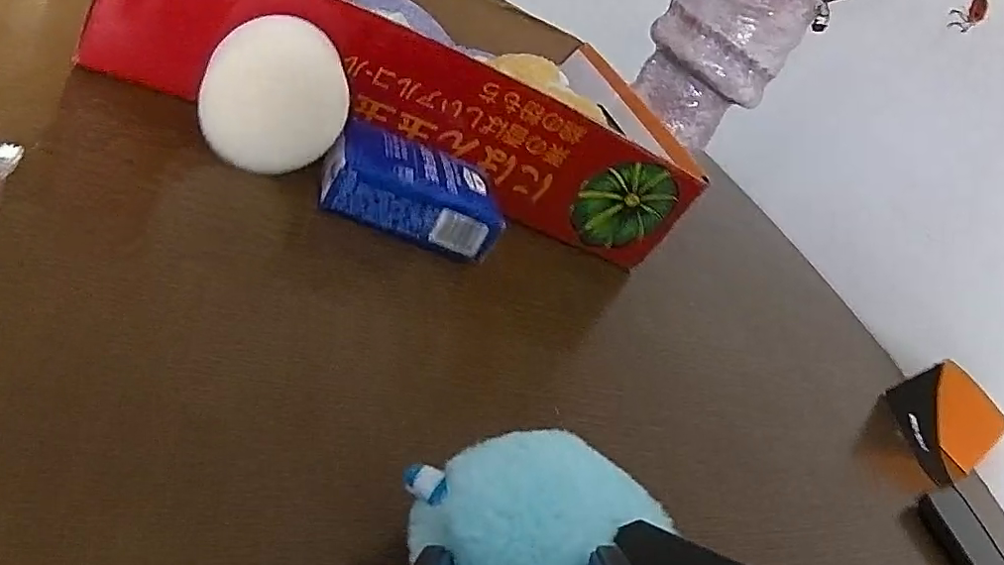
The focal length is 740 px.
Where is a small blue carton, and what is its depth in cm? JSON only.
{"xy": [410, 196], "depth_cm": 29.4}
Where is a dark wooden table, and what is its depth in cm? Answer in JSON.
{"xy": [132, 414], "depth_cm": 17.0}
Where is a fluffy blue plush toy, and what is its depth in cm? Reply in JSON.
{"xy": [539, 503], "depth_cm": 15.0}
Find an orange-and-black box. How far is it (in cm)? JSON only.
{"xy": [945, 430], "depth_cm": 57.3}
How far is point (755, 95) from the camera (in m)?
0.702
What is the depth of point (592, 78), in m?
0.520
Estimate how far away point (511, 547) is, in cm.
14.2
